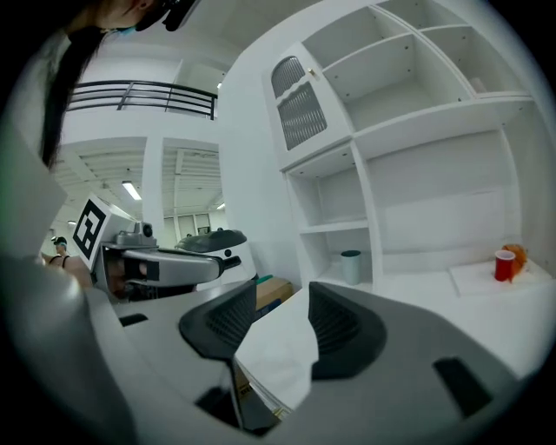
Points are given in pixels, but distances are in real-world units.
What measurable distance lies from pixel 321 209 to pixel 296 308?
0.477m

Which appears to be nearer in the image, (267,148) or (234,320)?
(234,320)

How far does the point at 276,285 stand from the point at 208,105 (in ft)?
9.717

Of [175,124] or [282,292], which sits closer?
[282,292]

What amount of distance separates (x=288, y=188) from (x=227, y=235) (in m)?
0.624

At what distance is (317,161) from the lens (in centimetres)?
42.6

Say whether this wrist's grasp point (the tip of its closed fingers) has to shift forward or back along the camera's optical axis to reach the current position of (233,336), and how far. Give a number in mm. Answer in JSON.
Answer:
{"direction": "back", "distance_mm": 39}

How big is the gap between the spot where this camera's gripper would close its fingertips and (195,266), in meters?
0.077

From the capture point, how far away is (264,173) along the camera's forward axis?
3.279 feet

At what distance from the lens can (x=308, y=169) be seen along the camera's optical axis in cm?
50.2

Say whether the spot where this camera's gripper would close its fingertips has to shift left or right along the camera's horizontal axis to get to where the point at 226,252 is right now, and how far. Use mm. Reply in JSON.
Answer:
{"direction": "left", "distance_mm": 365}

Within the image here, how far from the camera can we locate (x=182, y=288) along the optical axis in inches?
4.46

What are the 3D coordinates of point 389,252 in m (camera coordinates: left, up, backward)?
(-0.474, -0.141, -0.462)

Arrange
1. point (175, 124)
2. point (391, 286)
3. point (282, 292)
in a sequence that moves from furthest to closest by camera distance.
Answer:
1. point (175, 124)
2. point (282, 292)
3. point (391, 286)

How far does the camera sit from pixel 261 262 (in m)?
1.149

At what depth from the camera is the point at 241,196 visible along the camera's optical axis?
4.292ft

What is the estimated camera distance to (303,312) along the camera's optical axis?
372 millimetres

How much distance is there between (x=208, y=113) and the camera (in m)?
1.771

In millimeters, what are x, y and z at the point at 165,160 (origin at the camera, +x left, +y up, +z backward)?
(2072, 1080, -1806)

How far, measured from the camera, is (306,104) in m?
0.388

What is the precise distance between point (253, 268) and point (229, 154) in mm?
1337

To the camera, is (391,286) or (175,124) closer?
(391,286)

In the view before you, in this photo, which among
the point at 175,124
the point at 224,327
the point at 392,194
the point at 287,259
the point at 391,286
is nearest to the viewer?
the point at 224,327

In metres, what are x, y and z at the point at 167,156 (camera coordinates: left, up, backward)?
(1.953, 1.109, -1.723)

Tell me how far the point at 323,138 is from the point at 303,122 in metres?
0.119

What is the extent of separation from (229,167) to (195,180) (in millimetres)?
2162

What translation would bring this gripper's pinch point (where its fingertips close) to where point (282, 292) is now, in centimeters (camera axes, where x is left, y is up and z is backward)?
(-2.4, -39.1, -63.8)
